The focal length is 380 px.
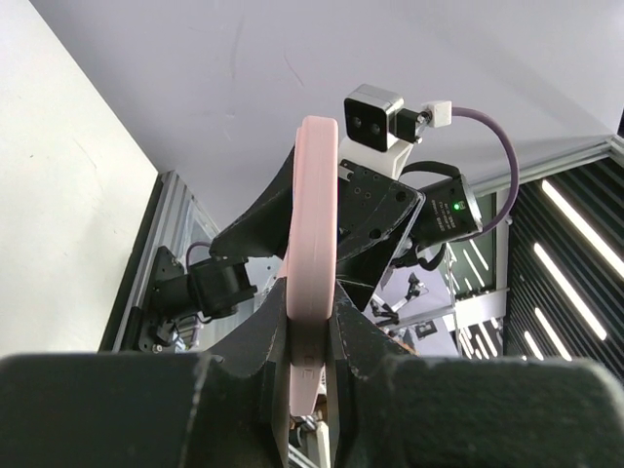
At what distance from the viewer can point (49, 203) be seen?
44.1 centimetres

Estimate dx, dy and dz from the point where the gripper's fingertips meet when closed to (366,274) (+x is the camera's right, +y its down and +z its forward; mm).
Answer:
(40, 8, 135)

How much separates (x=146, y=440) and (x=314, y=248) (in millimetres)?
73

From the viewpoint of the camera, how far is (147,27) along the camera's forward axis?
1.980 feet

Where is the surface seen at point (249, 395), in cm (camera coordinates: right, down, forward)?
(-0.8, 2.0, 4.9)

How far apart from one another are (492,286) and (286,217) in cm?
562.2

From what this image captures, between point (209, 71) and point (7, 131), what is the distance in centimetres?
33.8

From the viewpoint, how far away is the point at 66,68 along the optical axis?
550mm

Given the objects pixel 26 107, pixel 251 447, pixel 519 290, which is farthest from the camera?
pixel 519 290

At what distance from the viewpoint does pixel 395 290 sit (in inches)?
158.09

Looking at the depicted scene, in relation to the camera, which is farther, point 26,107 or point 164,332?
point 164,332

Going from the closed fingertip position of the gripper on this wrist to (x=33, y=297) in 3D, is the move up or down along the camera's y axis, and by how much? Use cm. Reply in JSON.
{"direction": "down", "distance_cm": 4.1}

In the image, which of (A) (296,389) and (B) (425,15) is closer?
(A) (296,389)

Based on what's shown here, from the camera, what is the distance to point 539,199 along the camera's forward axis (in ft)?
13.427

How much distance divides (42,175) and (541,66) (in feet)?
2.741

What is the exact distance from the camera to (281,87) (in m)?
0.694

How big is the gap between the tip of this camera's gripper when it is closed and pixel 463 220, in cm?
22.4

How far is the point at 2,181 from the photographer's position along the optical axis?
0.390m

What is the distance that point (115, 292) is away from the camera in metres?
0.507

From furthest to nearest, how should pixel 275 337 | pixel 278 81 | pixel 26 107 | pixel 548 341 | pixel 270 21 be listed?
pixel 548 341
pixel 278 81
pixel 270 21
pixel 26 107
pixel 275 337

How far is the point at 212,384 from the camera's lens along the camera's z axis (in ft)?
0.135

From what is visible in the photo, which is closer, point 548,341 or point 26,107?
point 26,107

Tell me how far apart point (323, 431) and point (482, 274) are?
4.814m

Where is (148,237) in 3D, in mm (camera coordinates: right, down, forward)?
(-274, -5, 631)

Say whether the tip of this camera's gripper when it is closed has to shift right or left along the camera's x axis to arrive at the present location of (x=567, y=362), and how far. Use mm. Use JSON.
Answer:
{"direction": "right", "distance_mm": 24}

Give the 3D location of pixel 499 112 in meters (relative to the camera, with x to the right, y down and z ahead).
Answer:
(0.378, -0.260, 0.774)

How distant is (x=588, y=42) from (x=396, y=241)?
0.708m
